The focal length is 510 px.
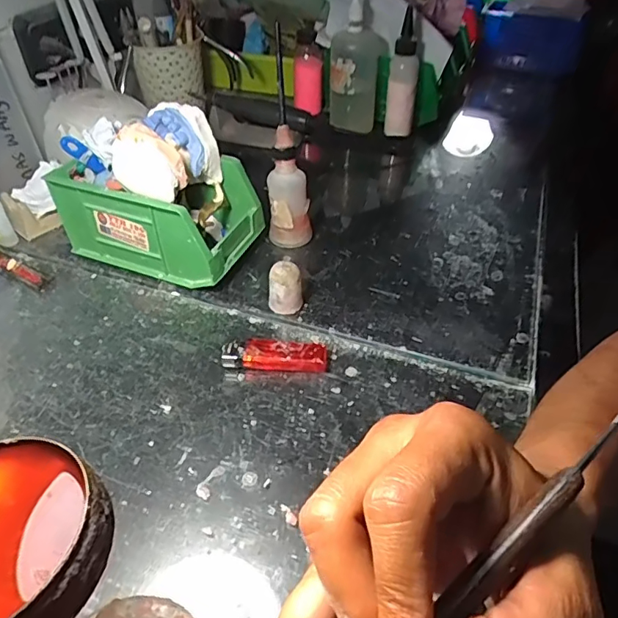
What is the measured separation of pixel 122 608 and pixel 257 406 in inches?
6.49

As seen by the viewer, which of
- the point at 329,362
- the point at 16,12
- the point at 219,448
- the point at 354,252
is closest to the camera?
the point at 219,448

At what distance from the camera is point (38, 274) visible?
18.77 inches

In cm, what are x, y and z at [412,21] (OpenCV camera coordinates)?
(12.8, -35.6, 62.6)

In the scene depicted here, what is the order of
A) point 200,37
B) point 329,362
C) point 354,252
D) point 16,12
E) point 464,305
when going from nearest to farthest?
1. point 329,362
2. point 464,305
3. point 354,252
4. point 16,12
5. point 200,37

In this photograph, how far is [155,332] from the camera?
42.8 centimetres

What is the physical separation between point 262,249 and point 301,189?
0.075m

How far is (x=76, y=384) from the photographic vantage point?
15.34 inches

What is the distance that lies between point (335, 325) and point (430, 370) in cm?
8.9

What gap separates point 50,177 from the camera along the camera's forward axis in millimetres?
448

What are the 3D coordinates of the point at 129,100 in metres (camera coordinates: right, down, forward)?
(-0.210, -0.243, 0.590)

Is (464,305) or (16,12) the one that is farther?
(16,12)

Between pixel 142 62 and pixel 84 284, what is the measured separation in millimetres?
341

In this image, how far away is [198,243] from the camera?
0.425 meters

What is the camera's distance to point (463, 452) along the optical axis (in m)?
0.164

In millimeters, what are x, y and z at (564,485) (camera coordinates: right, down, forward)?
(85, 59, 168)

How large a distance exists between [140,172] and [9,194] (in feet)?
0.660

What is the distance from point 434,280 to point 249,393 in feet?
0.676

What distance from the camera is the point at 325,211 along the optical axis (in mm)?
854

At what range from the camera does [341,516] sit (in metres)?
0.162

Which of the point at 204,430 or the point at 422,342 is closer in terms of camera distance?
the point at 204,430

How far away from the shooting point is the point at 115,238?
1.542 feet

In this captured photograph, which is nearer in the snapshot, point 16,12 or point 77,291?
point 77,291
